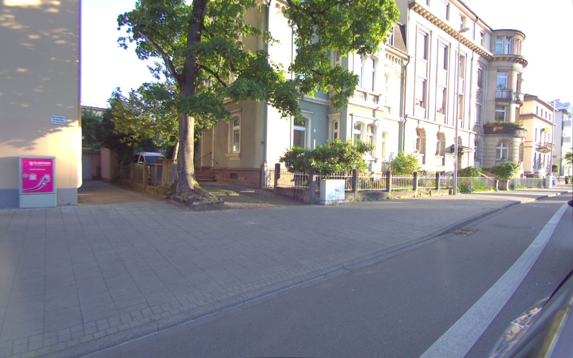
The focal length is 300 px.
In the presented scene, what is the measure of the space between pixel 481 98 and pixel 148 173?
32759 mm

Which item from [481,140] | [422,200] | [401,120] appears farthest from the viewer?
[481,140]

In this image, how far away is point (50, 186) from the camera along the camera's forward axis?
8.03 m

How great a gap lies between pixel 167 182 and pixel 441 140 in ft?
79.2

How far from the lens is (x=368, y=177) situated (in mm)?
15057

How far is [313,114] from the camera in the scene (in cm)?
1637

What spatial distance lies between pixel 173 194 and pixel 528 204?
16.8m

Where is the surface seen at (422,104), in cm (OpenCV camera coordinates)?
(1135, -558, 2410)

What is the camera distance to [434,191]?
1723 centimetres

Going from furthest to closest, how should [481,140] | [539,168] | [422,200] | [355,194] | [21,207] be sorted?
[539,168] → [481,140] → [422,200] → [355,194] → [21,207]

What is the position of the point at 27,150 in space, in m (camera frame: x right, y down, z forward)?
(-6.89, -0.66, 7.99)

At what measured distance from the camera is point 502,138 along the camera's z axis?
31.4 m

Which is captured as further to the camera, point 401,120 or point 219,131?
point 401,120

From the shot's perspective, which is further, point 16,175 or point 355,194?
point 355,194

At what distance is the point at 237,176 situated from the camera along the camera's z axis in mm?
16164

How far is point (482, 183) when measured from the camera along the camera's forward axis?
25089mm

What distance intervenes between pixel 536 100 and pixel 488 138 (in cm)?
2048

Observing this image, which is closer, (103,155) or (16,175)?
(16,175)

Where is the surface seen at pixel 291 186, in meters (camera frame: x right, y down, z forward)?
(0.39, 0.46, 13.00)

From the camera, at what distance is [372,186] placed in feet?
47.7

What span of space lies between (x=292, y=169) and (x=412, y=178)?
332 inches

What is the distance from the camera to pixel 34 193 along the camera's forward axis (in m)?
7.83

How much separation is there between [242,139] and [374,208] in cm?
795
